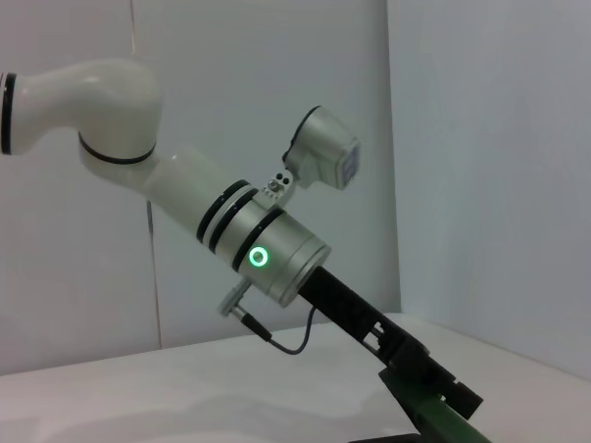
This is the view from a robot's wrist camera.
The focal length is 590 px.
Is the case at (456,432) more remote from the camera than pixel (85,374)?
no
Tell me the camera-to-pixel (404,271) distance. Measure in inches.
roughly 35.7 inches
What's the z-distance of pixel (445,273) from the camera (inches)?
roughly 32.0 inches
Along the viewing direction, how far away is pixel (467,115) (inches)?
roughly 28.7 inches
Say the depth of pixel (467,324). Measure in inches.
roughly 31.0 inches
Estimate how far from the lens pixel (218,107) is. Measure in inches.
roughly 31.7 inches
